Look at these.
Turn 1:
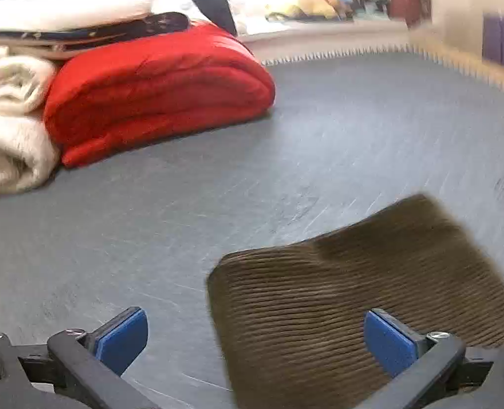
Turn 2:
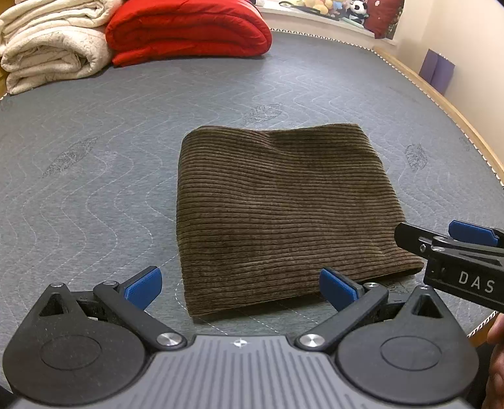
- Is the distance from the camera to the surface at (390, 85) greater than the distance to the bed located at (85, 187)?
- Yep
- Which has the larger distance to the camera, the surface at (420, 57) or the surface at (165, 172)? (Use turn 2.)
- The surface at (420, 57) is further.
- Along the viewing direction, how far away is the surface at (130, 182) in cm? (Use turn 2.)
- The surface at (130, 182) sits about 32.4 cm away.
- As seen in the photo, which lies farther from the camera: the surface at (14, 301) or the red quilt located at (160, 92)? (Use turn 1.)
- The red quilt located at (160, 92), I'd say.
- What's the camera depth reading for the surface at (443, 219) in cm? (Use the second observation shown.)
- That's 36.7 cm.
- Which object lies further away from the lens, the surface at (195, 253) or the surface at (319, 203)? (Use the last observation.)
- It would be the surface at (319, 203).
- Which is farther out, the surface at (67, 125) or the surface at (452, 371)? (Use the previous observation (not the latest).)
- The surface at (67, 125) sits farther back.
